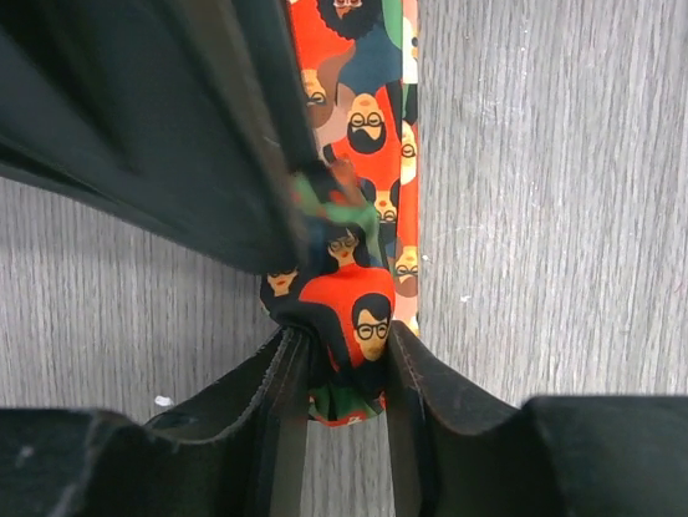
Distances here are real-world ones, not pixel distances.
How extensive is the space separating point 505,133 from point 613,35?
0.043 metres

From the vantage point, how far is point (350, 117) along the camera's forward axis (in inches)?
5.41

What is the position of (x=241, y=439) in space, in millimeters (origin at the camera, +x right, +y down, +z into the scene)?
(-13, 23, 63)

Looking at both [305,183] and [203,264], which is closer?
[305,183]

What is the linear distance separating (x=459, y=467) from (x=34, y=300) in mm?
153

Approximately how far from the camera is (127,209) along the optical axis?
8.6cm

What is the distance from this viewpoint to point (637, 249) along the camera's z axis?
0.500 feet

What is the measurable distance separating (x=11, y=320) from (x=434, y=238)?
13.6cm

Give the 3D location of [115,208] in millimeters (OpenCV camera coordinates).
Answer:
(-40, -9, 86)

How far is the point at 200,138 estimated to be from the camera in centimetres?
7.5

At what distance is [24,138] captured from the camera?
76mm

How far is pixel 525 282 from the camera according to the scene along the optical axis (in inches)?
6.05

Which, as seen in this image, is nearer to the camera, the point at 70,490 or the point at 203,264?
the point at 70,490

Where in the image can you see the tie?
(358, 192)

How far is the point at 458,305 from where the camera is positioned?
0.155 meters

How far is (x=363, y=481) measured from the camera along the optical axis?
0.161 meters

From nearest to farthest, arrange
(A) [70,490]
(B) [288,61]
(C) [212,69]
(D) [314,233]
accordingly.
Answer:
1. (A) [70,490]
2. (C) [212,69]
3. (B) [288,61]
4. (D) [314,233]
